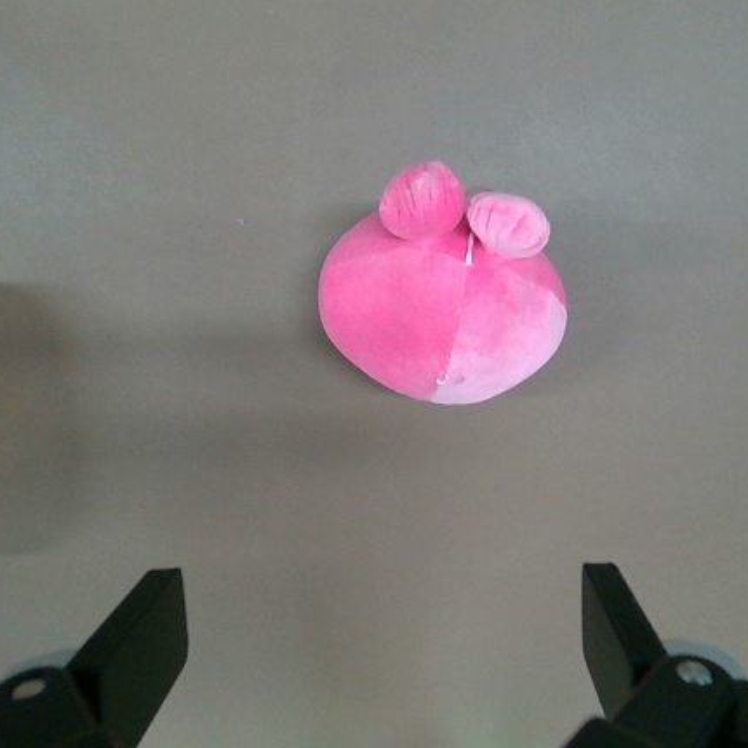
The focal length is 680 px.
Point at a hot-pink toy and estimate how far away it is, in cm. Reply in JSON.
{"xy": [442, 291], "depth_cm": 44.9}
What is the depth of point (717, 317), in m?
0.593
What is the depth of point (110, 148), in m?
0.579
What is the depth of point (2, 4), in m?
0.561
